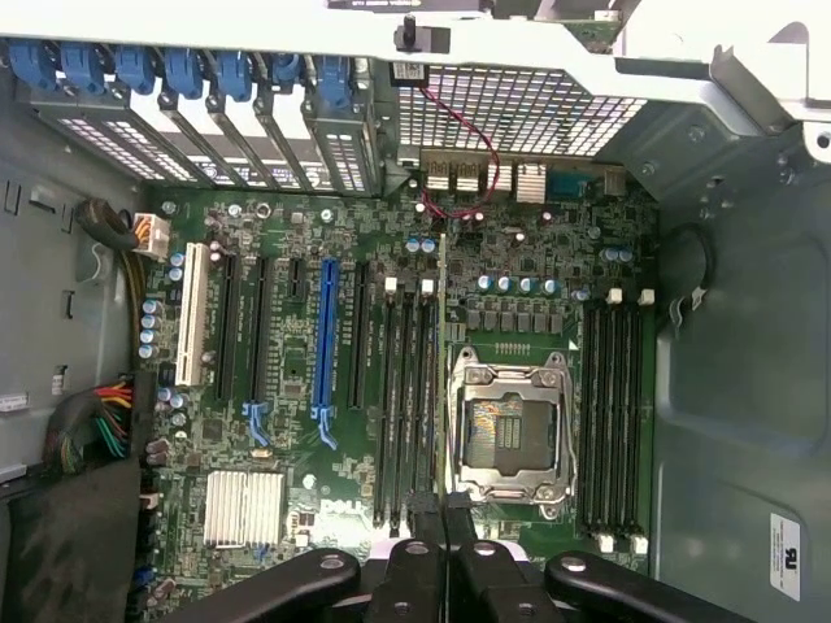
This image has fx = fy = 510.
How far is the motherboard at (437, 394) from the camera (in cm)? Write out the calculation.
Physical size ≈ 30.3 cm
Endpoints: (157, 404), (651, 387)
Size in the image = √((651 - 157)² + (404 - 387)²) = 494 px
Depth = focal length · physical size / size in the image = 510 · 30.3 / 494 = 31.3 cm
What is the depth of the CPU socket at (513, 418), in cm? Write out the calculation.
Physical size ≈ 8.2 cm
Endpoints: (507, 502), (517, 366)
Size in the image = √((517 - 507)² + (502 - 366)²) = 136 px
Depth = focal length · physical size / size in the image = 510 · 8.2 / 136 = 30.8 cm
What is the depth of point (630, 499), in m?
0.311
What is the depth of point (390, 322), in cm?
31.8
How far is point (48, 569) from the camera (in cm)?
21.6
